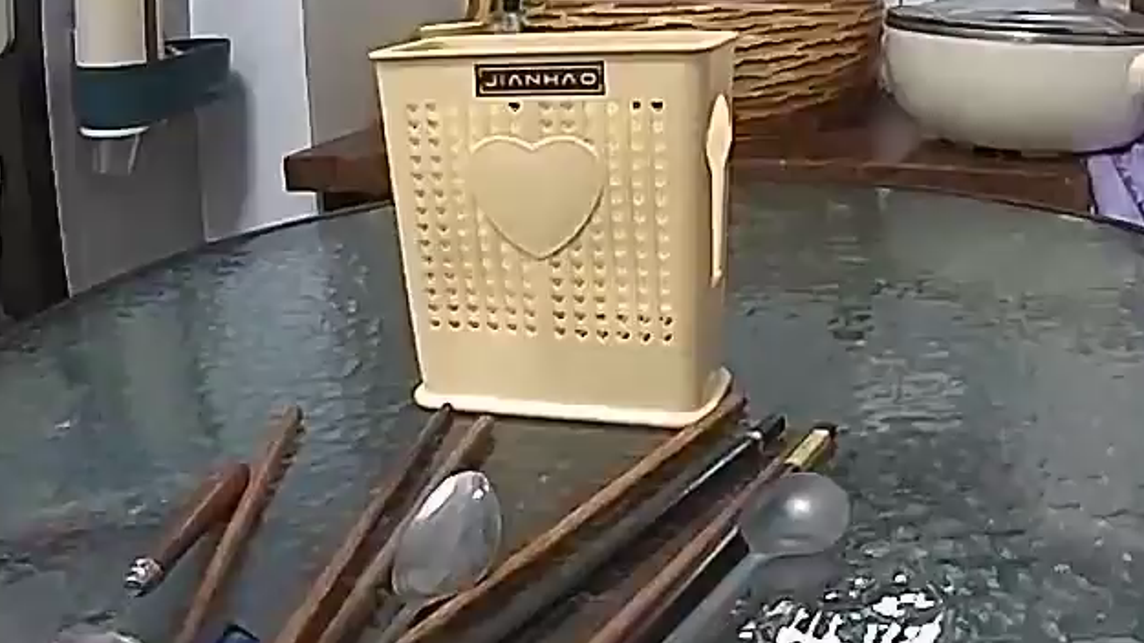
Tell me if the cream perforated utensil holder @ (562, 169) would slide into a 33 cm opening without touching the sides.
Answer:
yes
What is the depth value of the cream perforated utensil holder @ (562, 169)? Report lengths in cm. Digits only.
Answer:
43.7
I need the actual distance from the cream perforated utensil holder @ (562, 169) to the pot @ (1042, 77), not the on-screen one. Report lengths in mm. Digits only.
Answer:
626
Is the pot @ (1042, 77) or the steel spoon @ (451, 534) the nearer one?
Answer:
steel spoon
